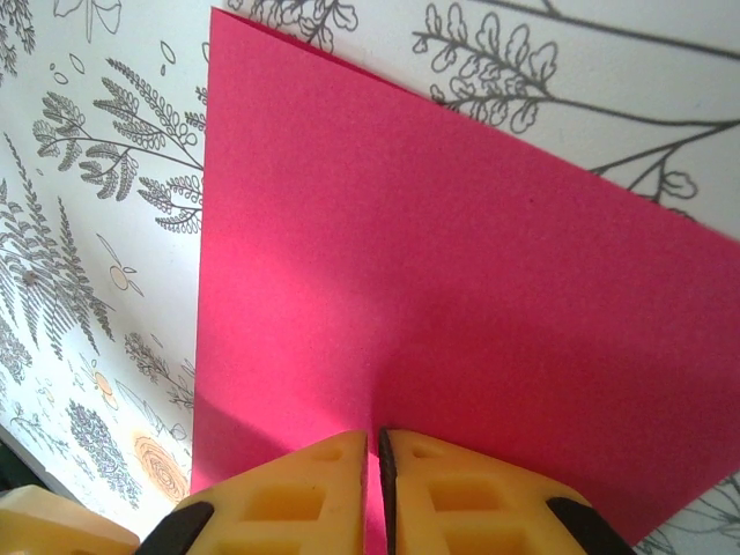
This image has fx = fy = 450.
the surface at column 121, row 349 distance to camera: 0.15 m
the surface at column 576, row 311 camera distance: 0.06 m
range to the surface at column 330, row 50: 0.07 m
